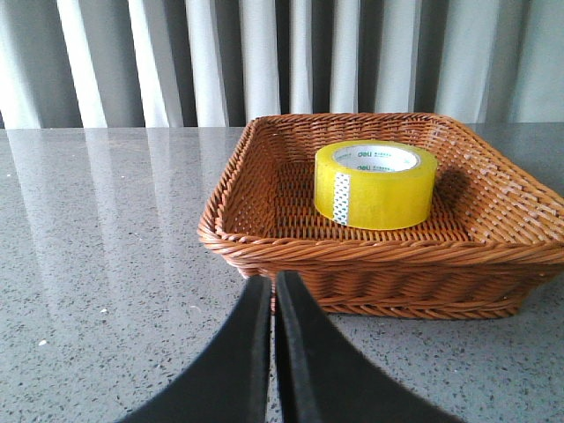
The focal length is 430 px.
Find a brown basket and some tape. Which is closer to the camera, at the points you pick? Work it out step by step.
Brown basket: pixel (488, 244), depth ≈ 24.7 cm
Tape: pixel (373, 184), depth ≈ 36.5 cm
Depths: 24.7 < 36.5
Answer: brown basket
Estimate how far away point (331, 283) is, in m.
0.276
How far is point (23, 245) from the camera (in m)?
0.396
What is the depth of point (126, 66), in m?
0.771
